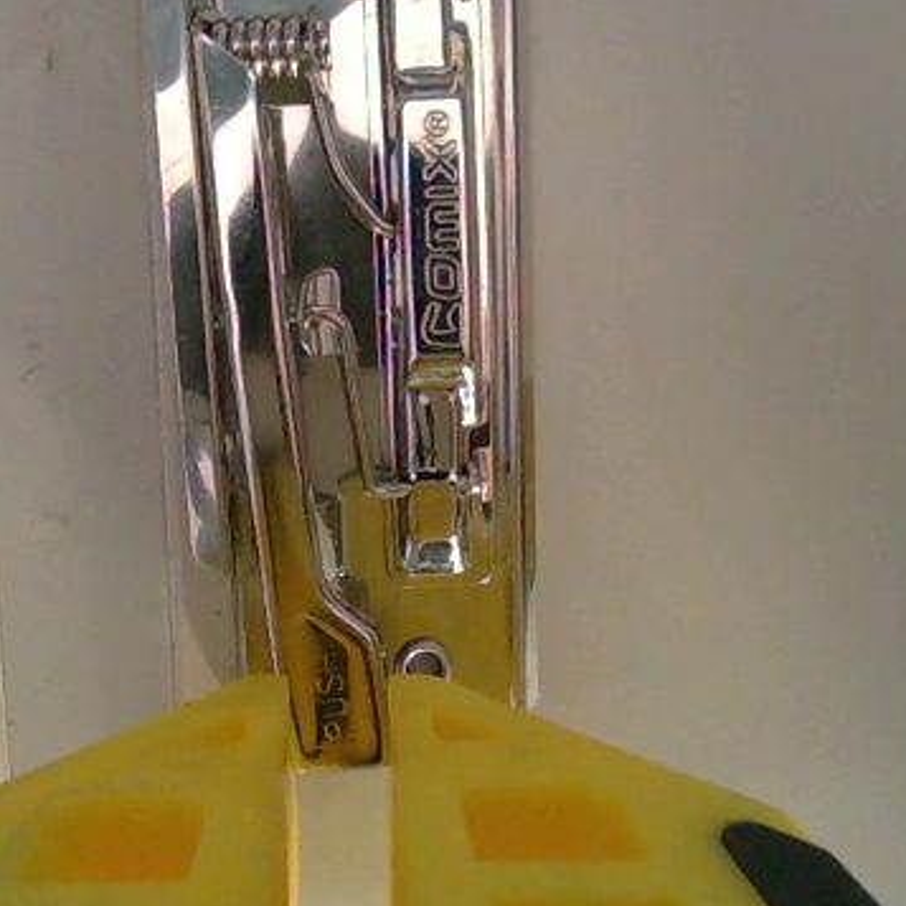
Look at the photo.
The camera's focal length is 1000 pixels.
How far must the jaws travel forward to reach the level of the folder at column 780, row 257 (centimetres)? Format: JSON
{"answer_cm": 3.1}
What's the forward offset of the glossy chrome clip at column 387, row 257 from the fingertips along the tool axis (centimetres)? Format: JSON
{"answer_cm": 1.8}
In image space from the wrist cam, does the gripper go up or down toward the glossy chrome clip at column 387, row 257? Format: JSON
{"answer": "up"}
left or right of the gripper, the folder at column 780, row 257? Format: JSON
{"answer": "right"}
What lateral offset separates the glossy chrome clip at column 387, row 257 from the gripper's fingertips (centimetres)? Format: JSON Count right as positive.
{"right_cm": 0.4}
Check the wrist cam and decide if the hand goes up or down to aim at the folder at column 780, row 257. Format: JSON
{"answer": "up"}
